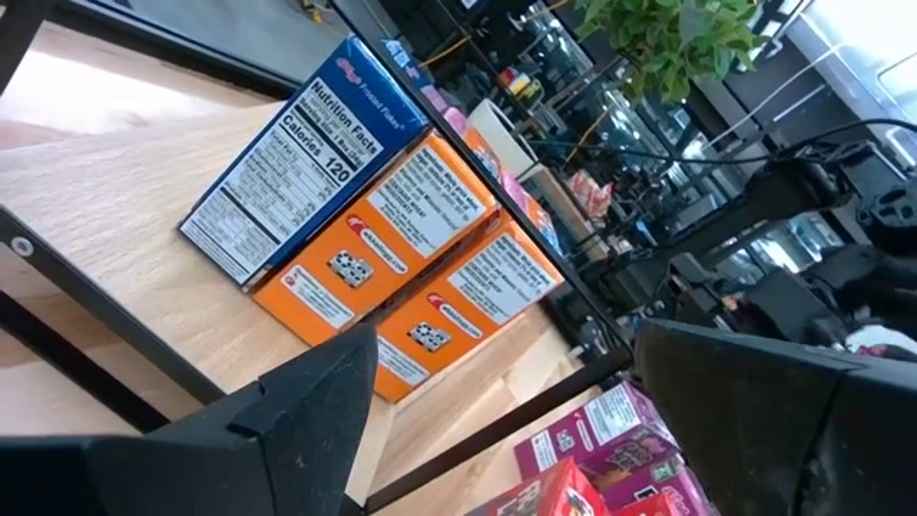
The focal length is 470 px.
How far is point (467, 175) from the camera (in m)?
0.175
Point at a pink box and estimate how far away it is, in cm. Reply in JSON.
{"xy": [612, 435], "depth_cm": 36.8}
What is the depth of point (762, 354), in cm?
7.0
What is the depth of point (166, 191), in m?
0.216
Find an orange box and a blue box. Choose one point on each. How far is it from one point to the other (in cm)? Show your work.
Orange box: pixel (424, 207), depth: about 18.3 cm
Blue box: pixel (348, 122), depth: about 16.9 cm
Offset across the image: about 4.0 cm
Depth offset = 18.3 - 16.9 = 1.4 cm
Straight-line distance = sqrt(offset across the image^2 + depth offset^2) = sqrt(4.0^2 + 1.4^2) = 4.2 cm
